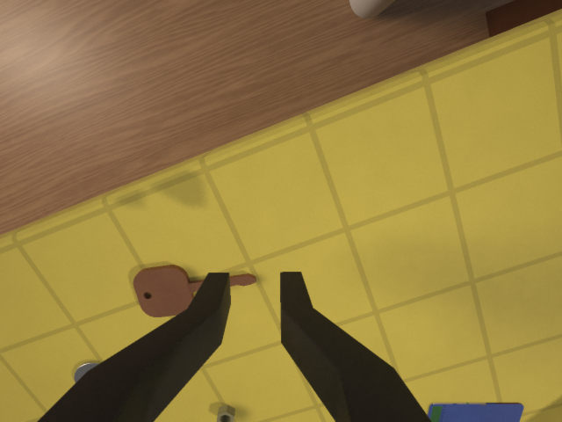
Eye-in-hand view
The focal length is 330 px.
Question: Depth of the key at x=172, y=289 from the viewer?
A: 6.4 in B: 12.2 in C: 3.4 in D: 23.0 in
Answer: A

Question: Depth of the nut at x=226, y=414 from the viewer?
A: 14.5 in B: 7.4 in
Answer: B

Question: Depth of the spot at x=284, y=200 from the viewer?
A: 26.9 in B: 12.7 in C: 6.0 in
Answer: C

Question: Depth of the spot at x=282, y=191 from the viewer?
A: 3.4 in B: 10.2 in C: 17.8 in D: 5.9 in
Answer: D

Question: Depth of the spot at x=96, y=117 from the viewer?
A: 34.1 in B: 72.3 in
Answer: A

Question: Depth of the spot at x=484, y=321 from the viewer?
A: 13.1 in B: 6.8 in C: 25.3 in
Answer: B

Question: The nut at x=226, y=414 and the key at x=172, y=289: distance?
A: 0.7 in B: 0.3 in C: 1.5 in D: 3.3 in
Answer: D

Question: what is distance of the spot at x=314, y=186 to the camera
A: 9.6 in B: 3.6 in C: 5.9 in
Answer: C

